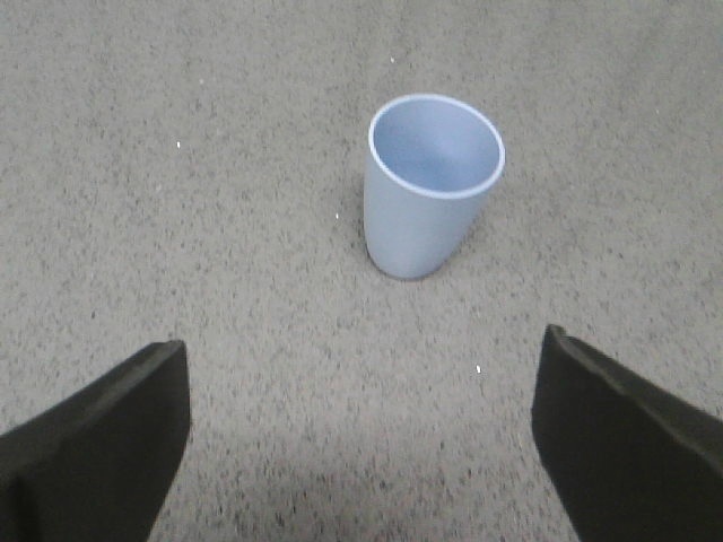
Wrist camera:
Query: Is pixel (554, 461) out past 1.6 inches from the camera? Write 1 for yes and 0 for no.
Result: 1
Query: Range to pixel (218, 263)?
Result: 14.6 inches
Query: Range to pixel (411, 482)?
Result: 12.1 inches
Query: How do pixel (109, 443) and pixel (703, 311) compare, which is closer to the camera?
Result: pixel (109, 443)
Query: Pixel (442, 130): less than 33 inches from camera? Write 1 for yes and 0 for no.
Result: 1
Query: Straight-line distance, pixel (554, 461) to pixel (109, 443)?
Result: 2.9 inches
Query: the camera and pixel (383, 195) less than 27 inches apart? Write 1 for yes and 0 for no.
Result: 1
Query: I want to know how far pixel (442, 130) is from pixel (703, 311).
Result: 9.1 inches
